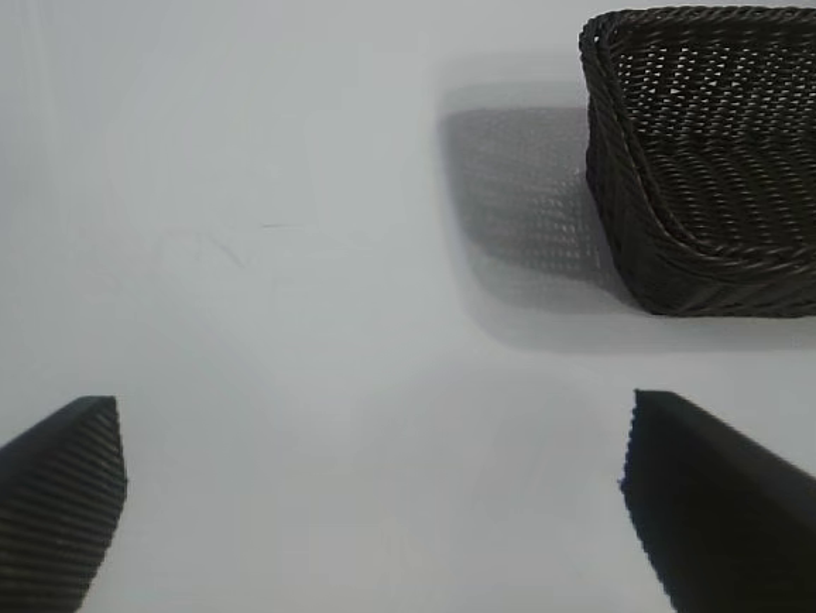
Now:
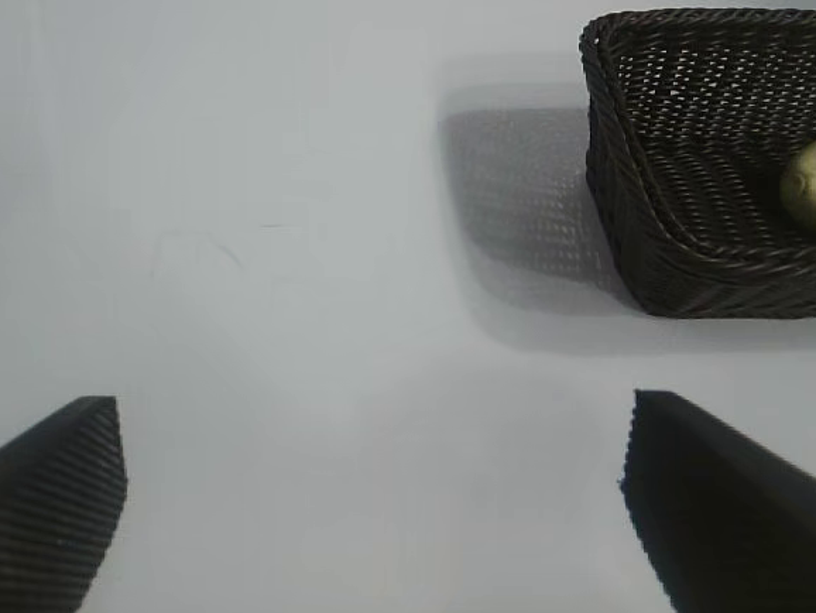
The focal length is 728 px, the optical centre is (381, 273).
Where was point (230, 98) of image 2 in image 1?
[230, 98]
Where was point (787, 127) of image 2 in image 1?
[787, 126]
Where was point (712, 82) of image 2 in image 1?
[712, 81]
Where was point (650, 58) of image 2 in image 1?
[649, 57]
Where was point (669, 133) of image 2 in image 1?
[669, 132]
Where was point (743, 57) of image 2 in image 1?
[743, 55]
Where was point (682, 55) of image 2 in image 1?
[682, 54]
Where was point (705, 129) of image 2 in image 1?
[705, 127]
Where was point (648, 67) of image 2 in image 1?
[648, 65]
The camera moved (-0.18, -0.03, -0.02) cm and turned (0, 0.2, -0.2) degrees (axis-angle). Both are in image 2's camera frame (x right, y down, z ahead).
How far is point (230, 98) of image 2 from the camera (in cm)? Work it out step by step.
In image 1: (230, 98)
Lens distortion: small
With the camera's turn undone = (230, 98) rotated by (0, -0.2, 0.2) degrees = (228, 97)
Parallax in x = 228 - 230 = -2 px, too small to triangulate
Depth ~ 53.8 cm
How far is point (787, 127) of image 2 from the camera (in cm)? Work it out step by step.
In image 1: (787, 126)
Lens distortion: small
With the camera's turn undone = (787, 126) rotated by (0, -0.2, 0.2) degrees = (784, 128)
Parallax in x = 784 - 787 = -3 px, too small to triangulate
Depth ~ 52.4 cm
